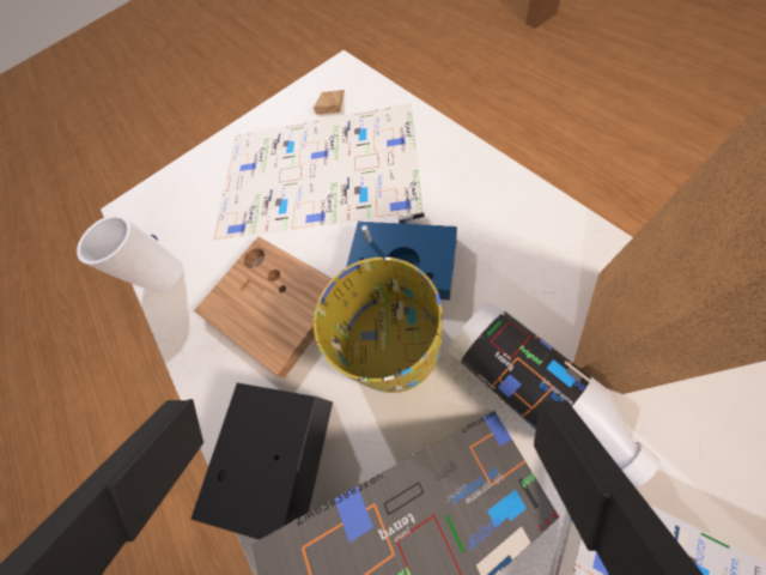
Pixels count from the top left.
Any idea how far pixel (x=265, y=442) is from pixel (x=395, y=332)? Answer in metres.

0.16

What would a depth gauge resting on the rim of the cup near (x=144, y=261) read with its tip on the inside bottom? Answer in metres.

0.09

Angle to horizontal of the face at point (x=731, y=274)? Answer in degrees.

90

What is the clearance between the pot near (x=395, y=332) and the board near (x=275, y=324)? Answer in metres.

0.03

